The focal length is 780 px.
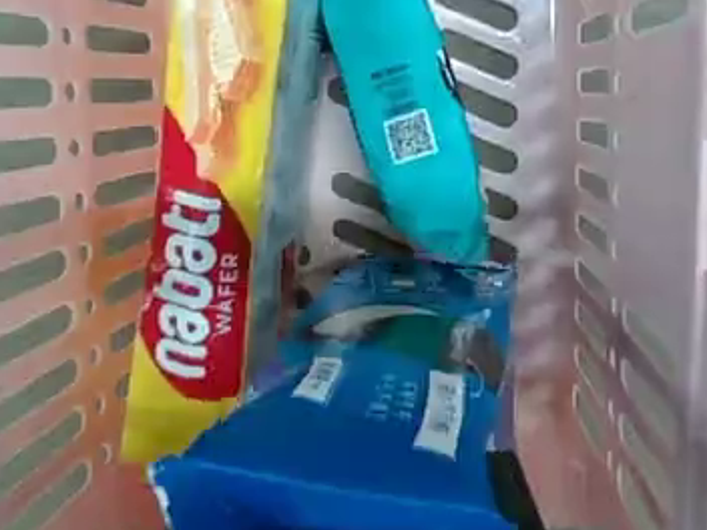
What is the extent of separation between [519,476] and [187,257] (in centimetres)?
11.9

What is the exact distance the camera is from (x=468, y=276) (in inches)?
9.96

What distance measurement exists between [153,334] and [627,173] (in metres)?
0.14

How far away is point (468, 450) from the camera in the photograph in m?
0.14

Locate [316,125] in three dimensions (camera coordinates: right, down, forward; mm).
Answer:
(-14, -53, 295)

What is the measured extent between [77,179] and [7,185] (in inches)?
1.34

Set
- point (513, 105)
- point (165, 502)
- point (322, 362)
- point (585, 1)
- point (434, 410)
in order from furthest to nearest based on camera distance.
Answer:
point (513, 105), point (585, 1), point (322, 362), point (434, 410), point (165, 502)

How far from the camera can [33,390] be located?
22.7 centimetres

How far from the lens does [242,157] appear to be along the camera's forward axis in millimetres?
213

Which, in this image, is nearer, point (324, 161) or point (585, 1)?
point (585, 1)

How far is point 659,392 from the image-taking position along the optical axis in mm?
189

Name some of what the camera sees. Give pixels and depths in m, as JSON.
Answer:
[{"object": "long yellow packet", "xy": [229, 167], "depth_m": 0.213}, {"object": "blue packet", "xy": [356, 494], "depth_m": 0.125}, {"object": "small teal packet", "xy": [396, 107], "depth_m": 0.251}]

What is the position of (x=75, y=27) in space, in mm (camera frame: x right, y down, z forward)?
(-85, -73, 240)

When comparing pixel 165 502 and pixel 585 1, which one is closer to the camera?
pixel 165 502

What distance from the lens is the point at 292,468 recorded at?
5.13 inches

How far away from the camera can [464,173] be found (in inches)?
9.90

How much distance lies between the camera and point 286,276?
10.72 inches

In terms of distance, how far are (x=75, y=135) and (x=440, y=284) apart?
0.398 feet
